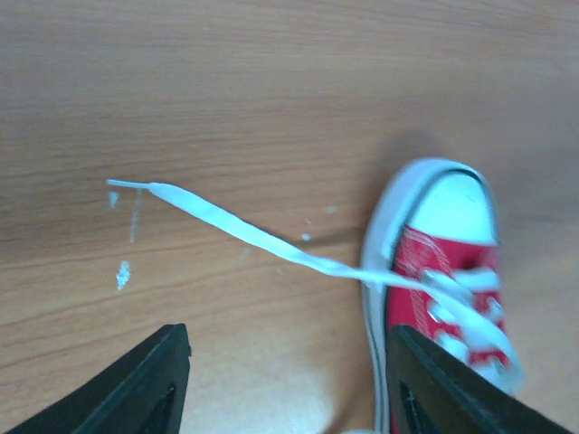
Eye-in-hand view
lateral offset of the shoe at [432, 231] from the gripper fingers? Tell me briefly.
Around 7.7 cm to the right.
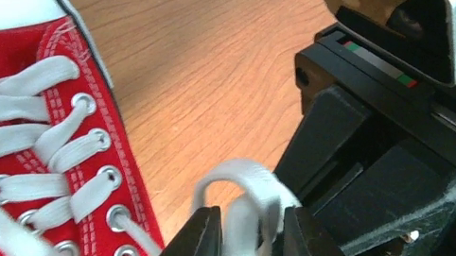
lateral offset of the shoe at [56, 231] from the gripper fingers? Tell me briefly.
Around 7.0 cm to the left.
